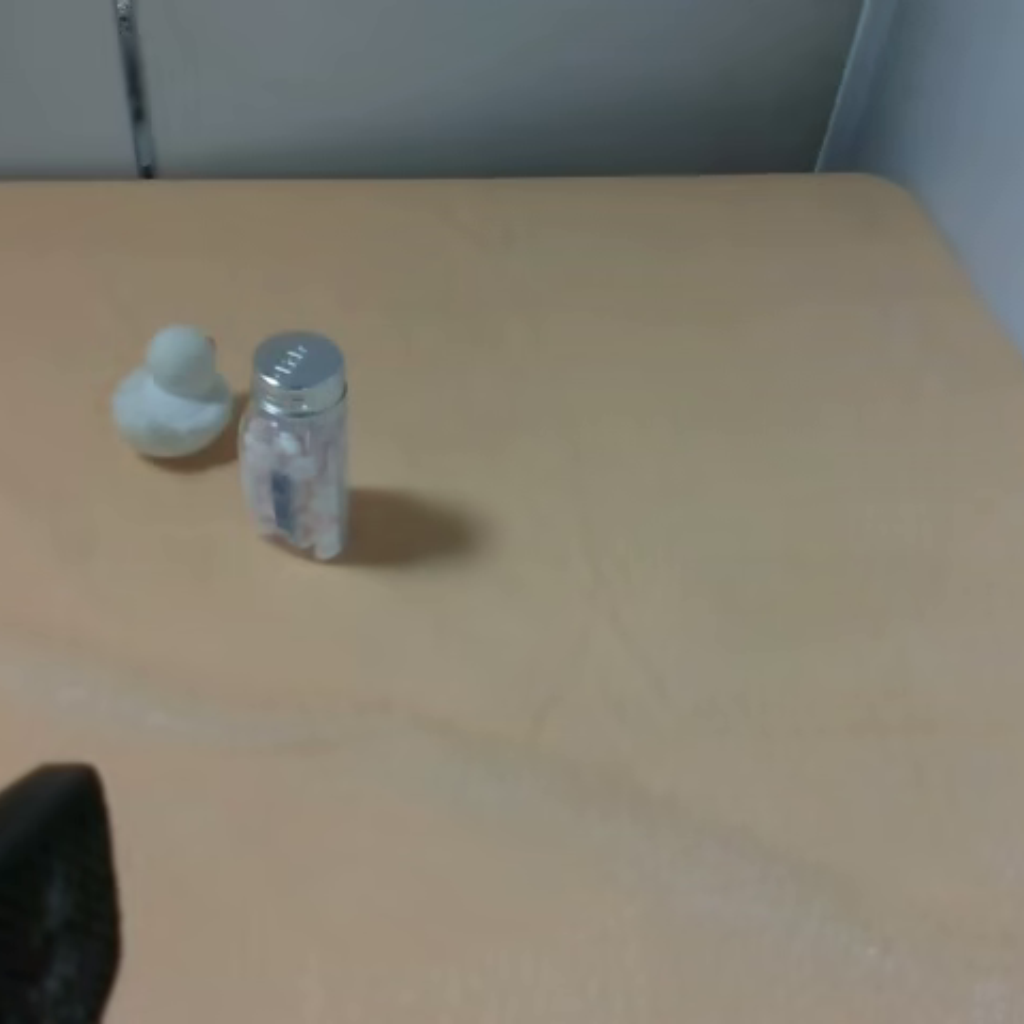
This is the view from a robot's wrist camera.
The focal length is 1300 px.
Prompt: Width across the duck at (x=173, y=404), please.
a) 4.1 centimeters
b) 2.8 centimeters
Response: a

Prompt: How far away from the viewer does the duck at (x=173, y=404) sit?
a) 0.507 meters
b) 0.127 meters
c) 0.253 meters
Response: a

